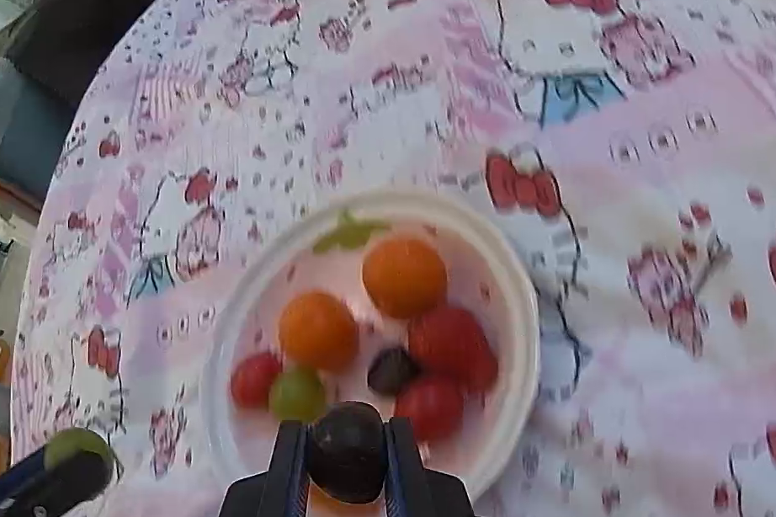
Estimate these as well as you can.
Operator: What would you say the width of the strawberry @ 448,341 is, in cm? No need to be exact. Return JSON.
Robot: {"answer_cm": 3}
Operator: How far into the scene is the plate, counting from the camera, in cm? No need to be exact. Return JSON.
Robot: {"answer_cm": 32}
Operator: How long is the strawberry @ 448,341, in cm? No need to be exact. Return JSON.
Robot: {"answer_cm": 5}
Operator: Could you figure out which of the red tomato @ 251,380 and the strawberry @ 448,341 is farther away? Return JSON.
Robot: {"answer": "red tomato"}
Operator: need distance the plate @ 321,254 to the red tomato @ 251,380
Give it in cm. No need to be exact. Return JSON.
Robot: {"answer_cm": 9}
